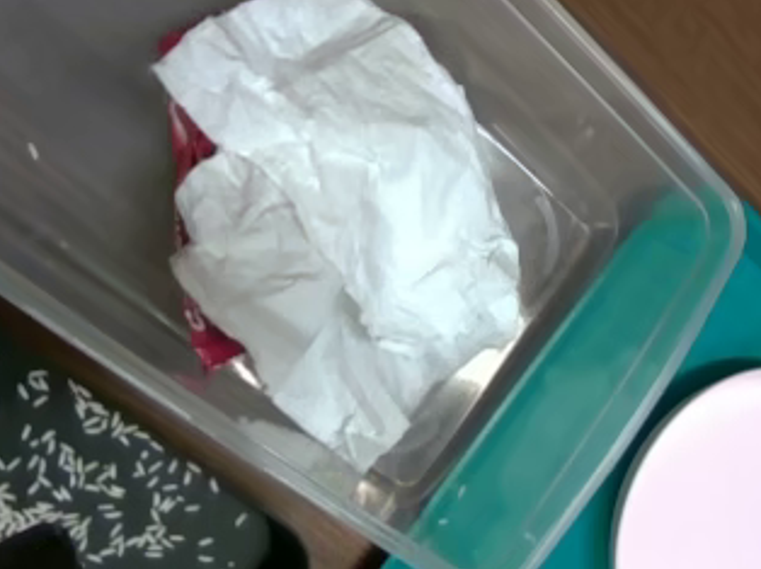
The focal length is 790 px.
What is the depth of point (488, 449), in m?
0.377
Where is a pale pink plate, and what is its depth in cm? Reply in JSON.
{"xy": [757, 490], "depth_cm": 44.5}
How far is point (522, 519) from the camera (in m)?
0.309
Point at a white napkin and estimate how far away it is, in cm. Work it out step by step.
Position in the image: (347, 262)
Edges: (194, 28), (461, 363)
Size in pixels = √((461 − 194)² + (363 − 28)²) = 428 px
Real size ≈ 17.7 cm
Depth = focal length × real size / size in pixels = 790 × 17.7 / 428 = 32.7 cm
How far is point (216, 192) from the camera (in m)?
0.282
